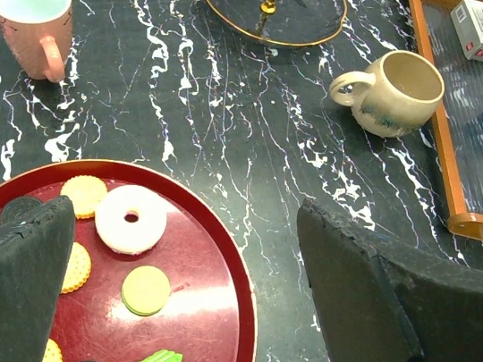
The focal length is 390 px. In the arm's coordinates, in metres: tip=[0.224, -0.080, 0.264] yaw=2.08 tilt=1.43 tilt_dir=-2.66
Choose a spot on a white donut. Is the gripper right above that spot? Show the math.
White donut: at (131, 218)
Spot straight below the gripper: (139, 315)
Gap right in the image ≈ -0.015 m
Gap up in the image ≈ 0.093 m
Image right, in the arm's axes = (cos(yaw), sin(yaw)) = (cos(2.08), sin(2.08)) = (-0.487, 0.873)
Image up, in the arm's axes = (-sin(yaw), cos(yaw)) = (-0.873, -0.487)
Move = gap right · image right + gap up · image up = -0.015 · (-0.487, 0.873) + 0.093 · (-0.873, -0.487) = (-0.074, -0.058) m
Target = tip + move = (0.224, -0.080) + (-0.074, -0.058) = (0.150, -0.138) m
Distance to move = √((-0.074)² + (-0.058)²) = 0.094 m
Lined up (within 0.02 m)? 0.094 ≥ 0.02, so no
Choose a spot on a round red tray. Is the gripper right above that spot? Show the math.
Round red tray: at (212, 237)
Spot straight below the gripper: (139, 315)
Gap right in the image ≈ 0.070 m
Gap up in the image ≈ 0.081 m
Image right, in the arm's axes = (cos(yaw), sin(yaw)) = (cos(2.08), sin(2.08)) = (-0.487, 0.873)
Image up, in the arm's axes = (-sin(yaw), cos(yaw)) = (-0.873, -0.487)
Move = gap right · image right + gap up · image up = 0.070 · (-0.487, 0.873) + 0.081 · (-0.873, -0.487) = (-0.105, 0.022) m
Target = tip + move = (0.224, -0.080) + (-0.105, 0.022) = (0.119, -0.058) m
Distance to move = √((-0.105)² + 0.022²) = 0.107 m
Lined up (within 0.02 m)? 0.107 ≥ 0.02, so no
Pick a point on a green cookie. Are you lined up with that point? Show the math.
Green cookie: at (146, 290)
Spot straight below the gripper: (139, 315)
Gap right in the image ≈ 0.005 m
Gap up in the image ≈ 0.023 m
Image right, in the arm's axes = (cos(yaw), sin(yaw)) = (cos(2.08), sin(2.08)) = (-0.487, 0.873)
Image up, in the arm's axes = (-sin(yaw), cos(yaw)) = (-0.873, -0.487)
Move = gap right · image right + gap up · image up = 0.005 · (-0.487, 0.873) + 0.023 · (-0.873, -0.487) = (-0.023, -0.007) m
Target = tip + move = (0.224, -0.080) + (-0.023, -0.007) = (0.201, -0.087) m
Distance to move = √((-0.023)² + (-0.007)²) = 0.024 m
Lined up (within 0.02 m)? 0.024 ≥ 0.02, so no
